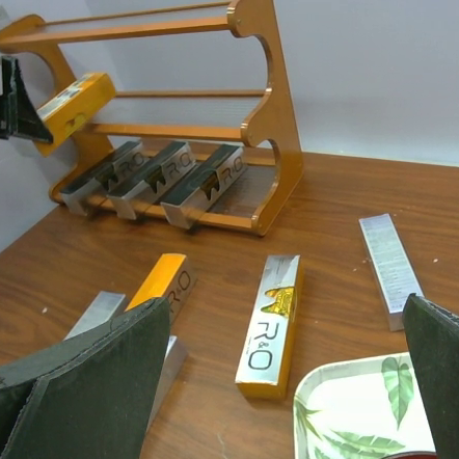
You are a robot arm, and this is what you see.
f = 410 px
What gripper opening do I need for the gold-edged toothpaste carton at pixel (262, 378)? Give it in millimetres.
52
Estimate depth: the gold-edged toothpaste carton at pixel (262, 378). Give it in millimetres.
430
What depth does the camera see the leaf-patterned tray at? Give it in millimetres.
421
